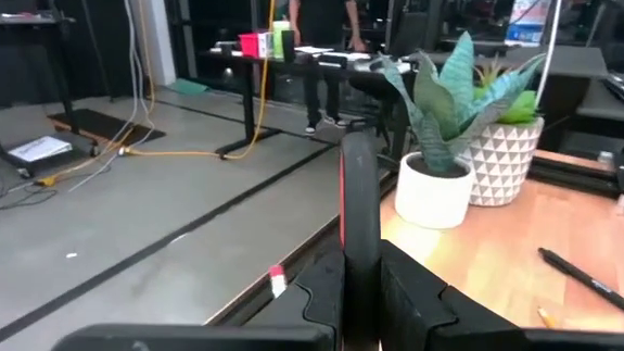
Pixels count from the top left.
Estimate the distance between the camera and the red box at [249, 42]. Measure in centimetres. 230.0
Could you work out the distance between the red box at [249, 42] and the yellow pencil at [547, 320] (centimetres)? 235.2
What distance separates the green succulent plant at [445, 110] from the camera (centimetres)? 41.4
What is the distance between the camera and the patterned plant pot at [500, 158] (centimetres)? 49.0
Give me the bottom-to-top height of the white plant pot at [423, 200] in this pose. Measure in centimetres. 6.5
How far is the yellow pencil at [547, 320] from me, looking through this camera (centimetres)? 33.7
